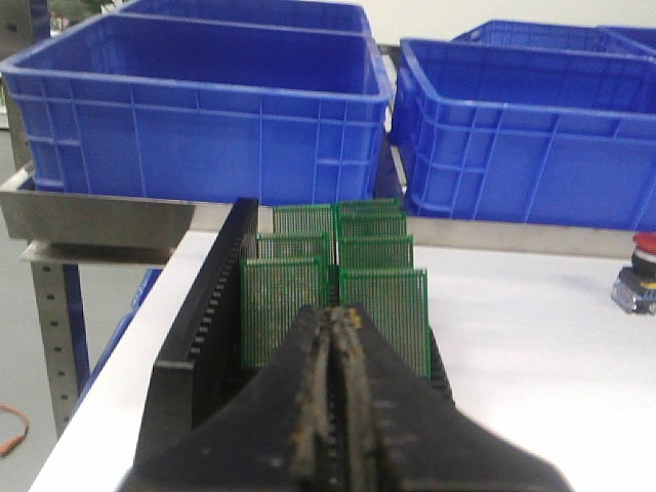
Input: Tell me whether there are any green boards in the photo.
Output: Yes, there are several green boards in view.
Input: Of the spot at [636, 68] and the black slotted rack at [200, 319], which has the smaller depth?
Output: the black slotted rack at [200, 319]
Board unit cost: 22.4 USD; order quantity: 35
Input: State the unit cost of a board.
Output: The unit cost of a board is 22.4 USD.
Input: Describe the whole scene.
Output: Several green boards stand in two rows in a black rack on a white surface, with dark gripper fingers reaching in from the bottom of the view. Large blue plastic crates sit behind them near a metal frame. A small device with a red top is at the right edge.
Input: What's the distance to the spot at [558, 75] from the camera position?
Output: about 837mm
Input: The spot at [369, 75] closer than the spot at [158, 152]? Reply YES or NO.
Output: NO
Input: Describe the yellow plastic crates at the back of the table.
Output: The plastic crates at the back are blue, not yellow.
